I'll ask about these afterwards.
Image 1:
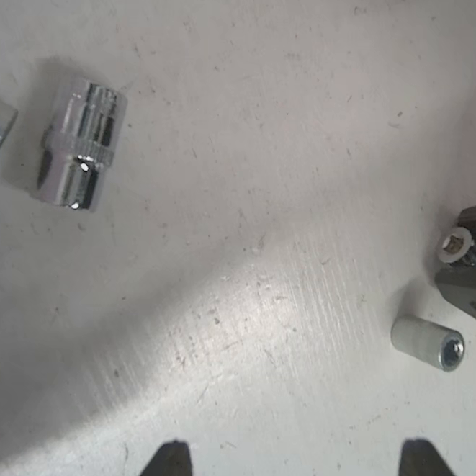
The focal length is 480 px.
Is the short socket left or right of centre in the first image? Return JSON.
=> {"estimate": "left"}
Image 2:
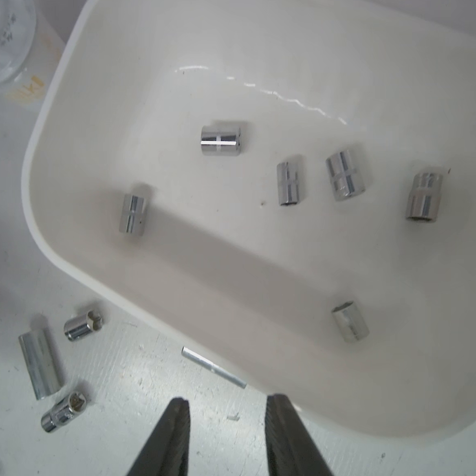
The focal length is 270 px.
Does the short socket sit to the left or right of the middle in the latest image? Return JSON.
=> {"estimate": "right"}
